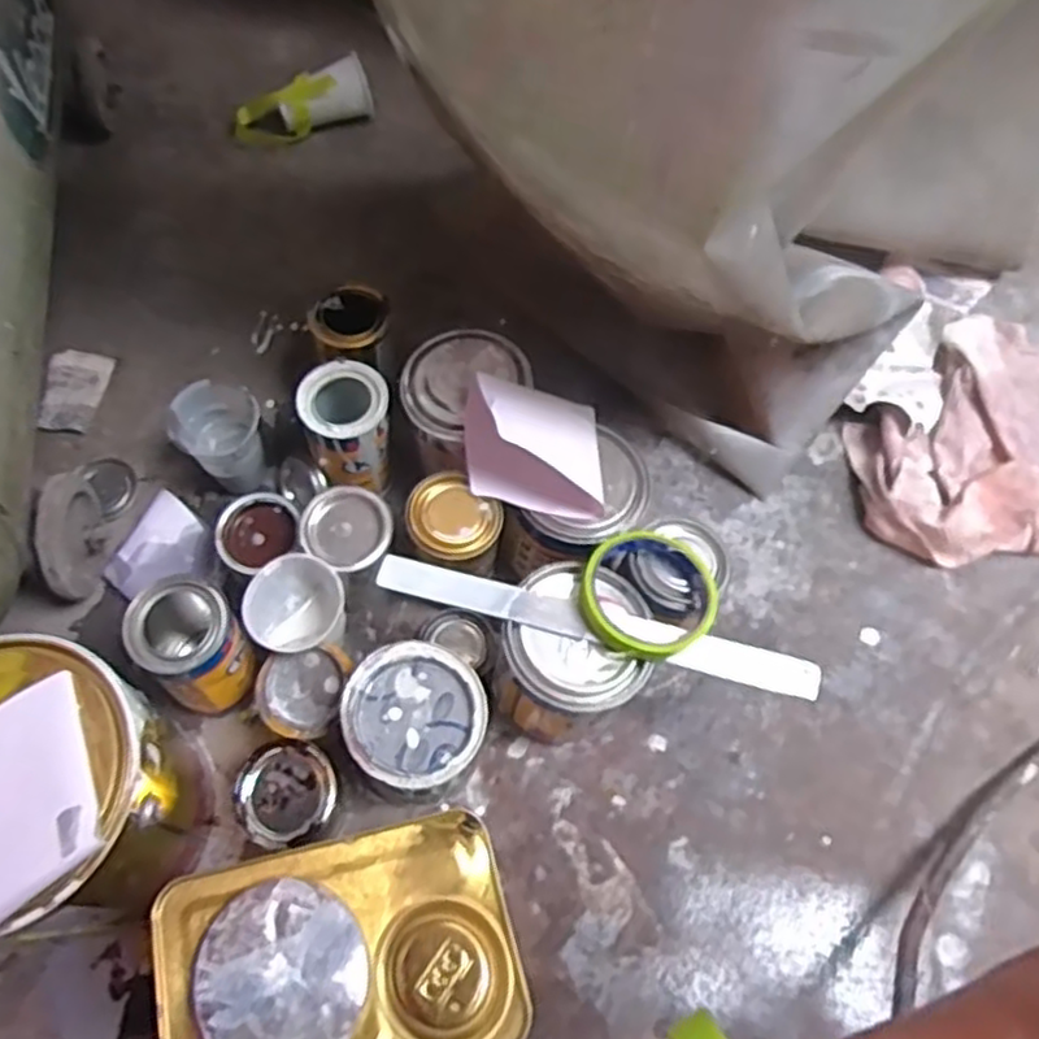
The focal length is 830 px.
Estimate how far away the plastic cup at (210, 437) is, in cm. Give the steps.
Endpoints: (230, 384), (231, 493)
Real size ≈ 9.9 cm
Apparent size = sqrt((231 - 230)^2 + (493 - 384)^2) = 109 px
Depth = focal length * real size / apparent size = 830 * 9.9 / 109 = 75.4 cm
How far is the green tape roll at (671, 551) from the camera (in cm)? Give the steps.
Endpoints: (577, 597), (719, 597)
Real size ≈ 10.1 cm
Apparent size = 719 - 577 = 142 px
Depth = focal length * real size / apparent size = 830 * 10.1 / 142 = 59.0 cm
